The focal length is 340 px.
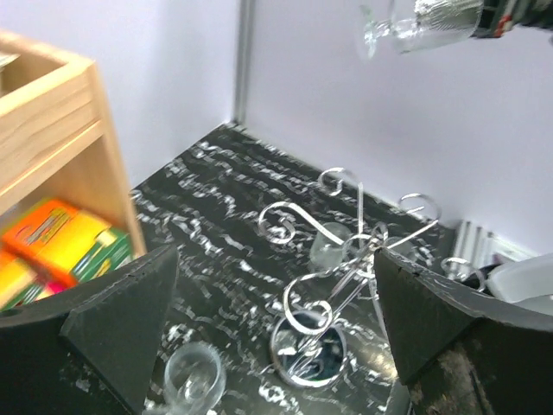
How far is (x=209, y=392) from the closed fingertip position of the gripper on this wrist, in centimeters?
33.7

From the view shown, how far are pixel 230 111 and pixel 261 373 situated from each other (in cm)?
76.7

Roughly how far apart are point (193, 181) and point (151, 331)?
2.543 ft

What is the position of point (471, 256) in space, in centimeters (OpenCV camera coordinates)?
(48.0, 11.3, 82.8)

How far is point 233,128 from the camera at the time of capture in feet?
3.41

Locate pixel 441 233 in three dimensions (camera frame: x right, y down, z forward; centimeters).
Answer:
(43.2, 6.1, 88.2)

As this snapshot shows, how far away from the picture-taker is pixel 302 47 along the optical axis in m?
0.85

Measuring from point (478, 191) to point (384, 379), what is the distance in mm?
529

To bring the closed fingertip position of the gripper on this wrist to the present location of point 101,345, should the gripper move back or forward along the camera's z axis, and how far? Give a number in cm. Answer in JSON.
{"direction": "back", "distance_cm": 6.5}

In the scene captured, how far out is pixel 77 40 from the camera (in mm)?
528

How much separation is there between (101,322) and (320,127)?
93.5cm

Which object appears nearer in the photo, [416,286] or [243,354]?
[416,286]

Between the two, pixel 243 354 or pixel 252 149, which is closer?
pixel 243 354

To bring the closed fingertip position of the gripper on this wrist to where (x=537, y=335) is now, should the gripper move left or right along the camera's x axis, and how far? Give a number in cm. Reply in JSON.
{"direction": "right", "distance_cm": 4.5}

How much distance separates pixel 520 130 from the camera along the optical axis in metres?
0.72

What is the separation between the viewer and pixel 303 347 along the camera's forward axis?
612 mm

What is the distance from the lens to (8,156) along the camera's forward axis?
0.23m

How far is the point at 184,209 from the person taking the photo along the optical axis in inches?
31.51

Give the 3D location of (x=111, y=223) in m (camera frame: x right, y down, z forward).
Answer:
(-0.212, 0.016, 0.426)

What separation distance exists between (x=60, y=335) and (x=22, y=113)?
9.03 inches

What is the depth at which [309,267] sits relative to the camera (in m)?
0.74

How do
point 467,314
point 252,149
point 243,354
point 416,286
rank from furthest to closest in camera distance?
point 252,149 > point 243,354 > point 416,286 > point 467,314

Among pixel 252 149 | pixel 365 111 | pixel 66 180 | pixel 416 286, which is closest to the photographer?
pixel 416 286

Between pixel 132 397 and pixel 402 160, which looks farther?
pixel 402 160

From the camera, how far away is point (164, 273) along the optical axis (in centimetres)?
13.0

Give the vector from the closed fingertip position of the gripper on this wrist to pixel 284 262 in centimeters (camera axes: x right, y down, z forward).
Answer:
(1.7, 9.5, 59.5)

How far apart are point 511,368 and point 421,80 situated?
0.82 metres
